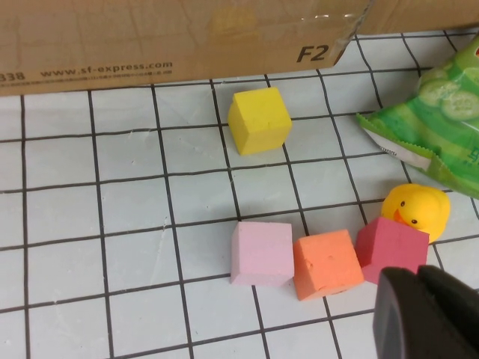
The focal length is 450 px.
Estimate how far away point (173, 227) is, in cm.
33.2
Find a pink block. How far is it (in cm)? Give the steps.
Position in the image: (262, 246)
Edges: (261, 284), (264, 222)
Apparent span = sqrt((264 - 261)^2 + (284 - 222)^2) = 62 px
Physical span: about 4.4 cm
Distance = focal length * physical span / apparent span = 450 * 4.4 / 62 = 31.9 cm
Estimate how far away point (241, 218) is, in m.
0.34
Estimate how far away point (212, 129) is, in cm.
37.3
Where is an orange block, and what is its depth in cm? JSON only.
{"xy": [326, 265], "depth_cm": 30.2}
